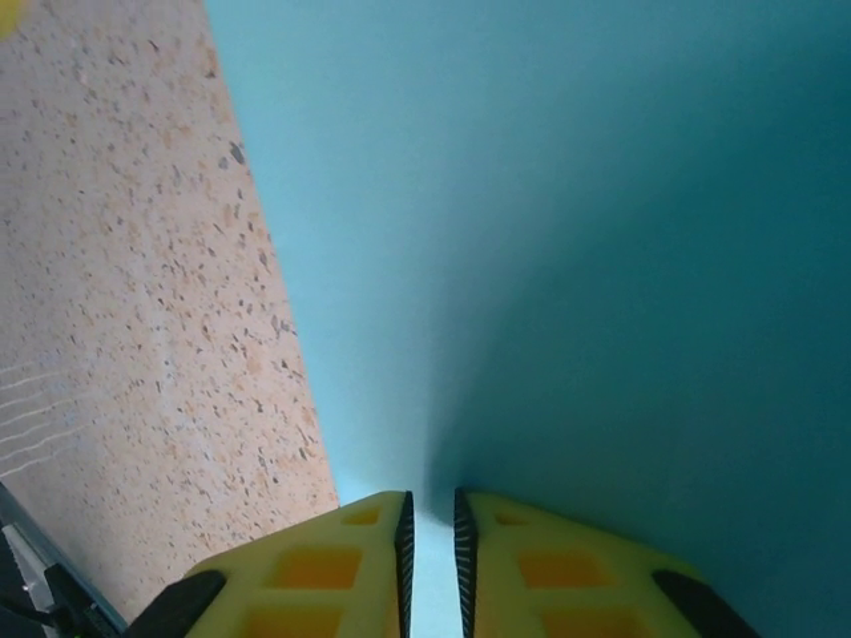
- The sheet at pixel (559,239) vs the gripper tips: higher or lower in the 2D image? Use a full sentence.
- In the 2D image, the sheet at pixel (559,239) appears higher than the gripper tips.
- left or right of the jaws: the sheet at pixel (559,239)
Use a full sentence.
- Measured against the claw, the sheet at pixel (559,239) lies right.
